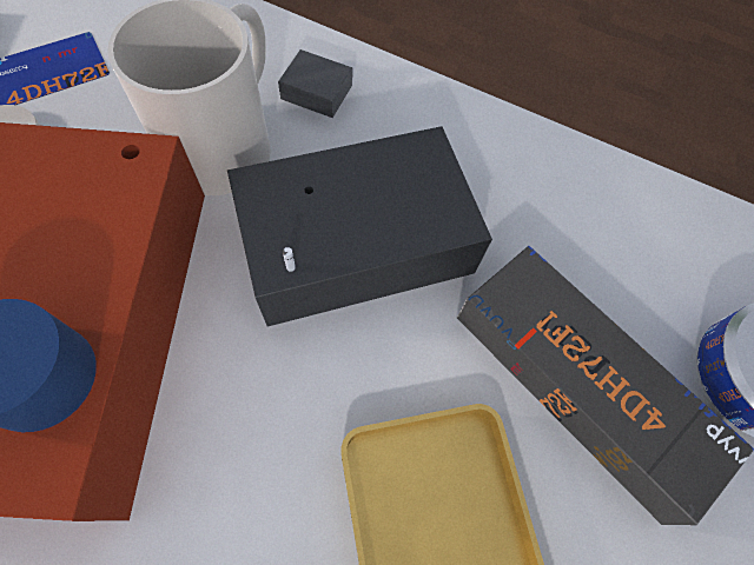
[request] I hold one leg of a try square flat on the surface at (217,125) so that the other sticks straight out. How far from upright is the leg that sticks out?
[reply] 90°.
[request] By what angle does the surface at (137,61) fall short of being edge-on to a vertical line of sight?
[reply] 0°.
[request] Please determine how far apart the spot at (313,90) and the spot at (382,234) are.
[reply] 154 mm.
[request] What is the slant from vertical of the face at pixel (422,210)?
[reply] 90°.
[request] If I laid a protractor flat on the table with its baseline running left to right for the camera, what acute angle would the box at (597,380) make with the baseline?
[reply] 48°.
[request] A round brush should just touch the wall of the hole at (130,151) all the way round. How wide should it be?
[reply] 11 mm.
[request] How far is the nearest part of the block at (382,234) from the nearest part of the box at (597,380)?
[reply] 15 mm.
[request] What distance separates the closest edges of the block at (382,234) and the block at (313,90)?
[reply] 67 mm.
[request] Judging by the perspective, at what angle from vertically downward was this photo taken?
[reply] 25°.
